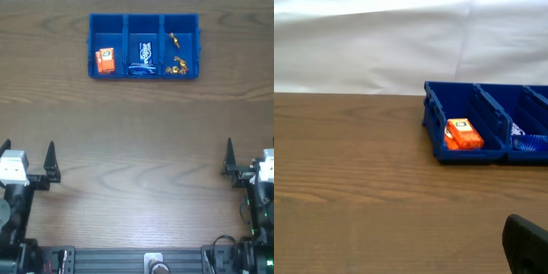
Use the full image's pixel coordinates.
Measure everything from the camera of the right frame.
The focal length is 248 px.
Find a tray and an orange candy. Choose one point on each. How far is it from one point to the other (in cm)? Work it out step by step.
Tray: at (499, 155), depth ≈ 36.9 cm
Orange candy: at (462, 132), depth ≈ 38.5 cm
Offset across the image ≈ 6.1 cm
Depth offset = 38.5 - 36.9 = 1.6 cm
Straight-line distance = √(offset across the image² + depth offset²) = √(6.1² + 1.6²) = 6.3 cm
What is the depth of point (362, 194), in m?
0.331
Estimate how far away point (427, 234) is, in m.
0.282
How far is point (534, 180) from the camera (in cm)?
36.7
